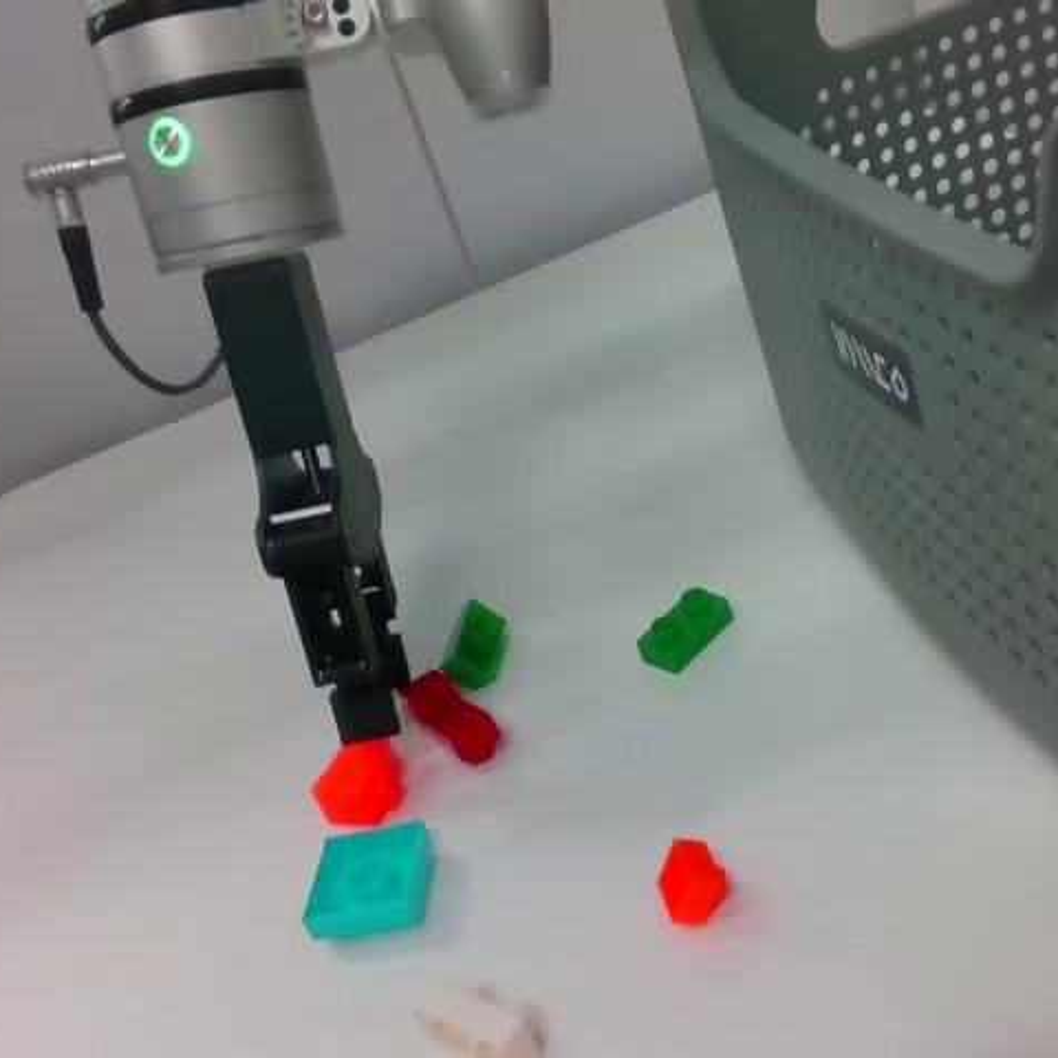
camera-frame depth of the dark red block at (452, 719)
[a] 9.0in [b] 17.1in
[b]
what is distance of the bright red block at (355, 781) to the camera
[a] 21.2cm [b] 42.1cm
[b]
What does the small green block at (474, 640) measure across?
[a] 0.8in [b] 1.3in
[a]
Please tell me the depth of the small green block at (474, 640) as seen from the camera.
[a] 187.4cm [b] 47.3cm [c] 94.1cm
[b]
